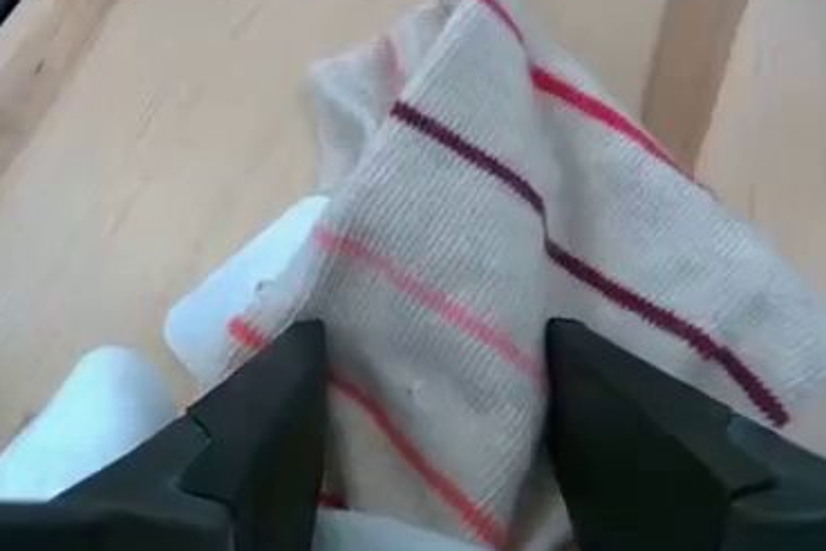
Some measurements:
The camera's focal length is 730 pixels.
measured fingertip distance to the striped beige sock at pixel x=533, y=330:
0.7 inches.
